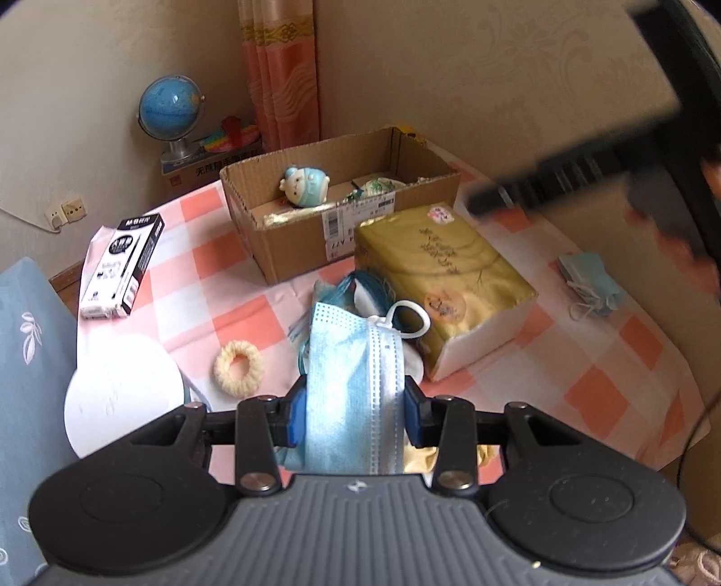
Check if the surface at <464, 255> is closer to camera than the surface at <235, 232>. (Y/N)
Y
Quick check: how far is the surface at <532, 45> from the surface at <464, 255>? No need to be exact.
Approximately 31 cm.
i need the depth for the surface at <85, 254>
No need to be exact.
104 cm from the camera.
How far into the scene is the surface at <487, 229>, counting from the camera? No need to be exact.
Maybe 37 cm.
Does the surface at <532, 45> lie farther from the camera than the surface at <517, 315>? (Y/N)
Y
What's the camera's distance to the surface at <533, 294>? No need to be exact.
The depth is 23 cm.
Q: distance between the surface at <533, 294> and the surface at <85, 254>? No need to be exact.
Roughly 150 cm.
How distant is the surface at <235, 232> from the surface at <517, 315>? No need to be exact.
31 cm or so.
